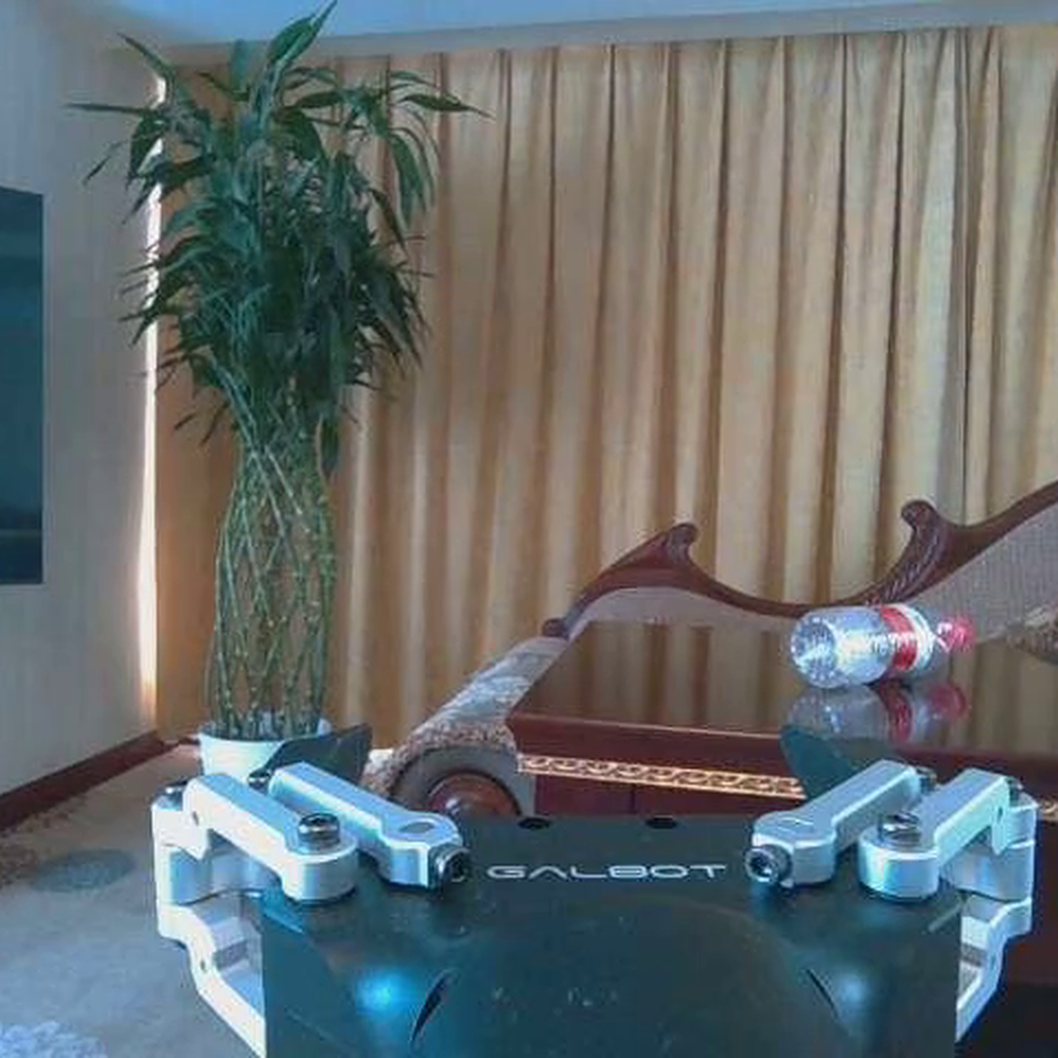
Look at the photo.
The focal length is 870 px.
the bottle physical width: 61 mm.
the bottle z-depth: 699 mm.
